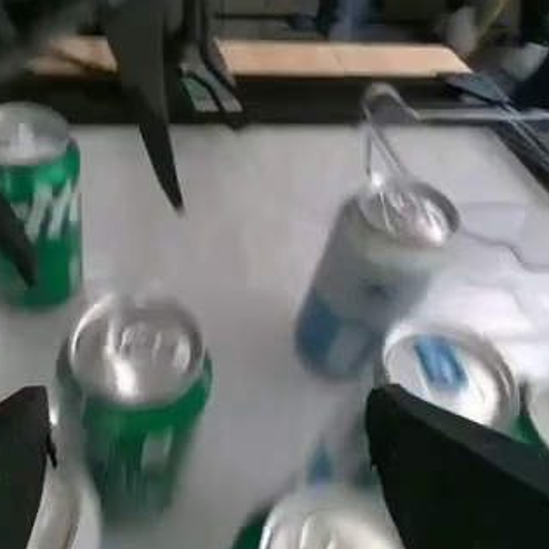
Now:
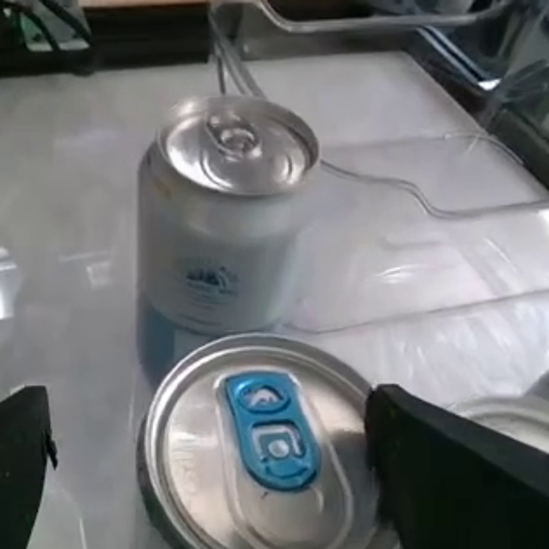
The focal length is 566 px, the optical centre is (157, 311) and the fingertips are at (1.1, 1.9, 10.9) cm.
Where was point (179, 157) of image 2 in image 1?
[369, 212]
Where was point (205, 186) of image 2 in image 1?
[383, 233]
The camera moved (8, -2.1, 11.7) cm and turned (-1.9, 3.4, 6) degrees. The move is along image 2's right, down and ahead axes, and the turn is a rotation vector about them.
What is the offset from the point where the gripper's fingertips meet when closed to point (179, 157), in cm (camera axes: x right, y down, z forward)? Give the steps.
Match in image 1: (369, 212)
Lens distortion: small
With the camera's turn undone = (369, 212) rotated by (1.9, -3.4, -6) degrees = (321, 175)
Parallax in x = 321 - 179 = 142 px
Pixels from centre = 321 - 157 = 164 px
Depth = (focal length × move right - pixels from centre × move ahead) / parallax = (566 × 8 - 164 × 11.7) / 142 = (4528 - 1918.8) / 142 = 2609.2 / 142 = 18.4 cm
Right of the camera = (x - centre x) × depth / focal length = (179 - 157) × 18.4 / 566 = 0.7 cm
Down from the camera = (y - centre y) × depth / focal length = (157 - 311) × 18.4 / 566 = -5.0 cm
From the fingertips = (right, down, depth) - fingertips = (0.7, -5.0, 18.4) - (1.1, 1.9, 10.9) = (-0.4, -6.9, 7.5) cm
Between the fingers? no
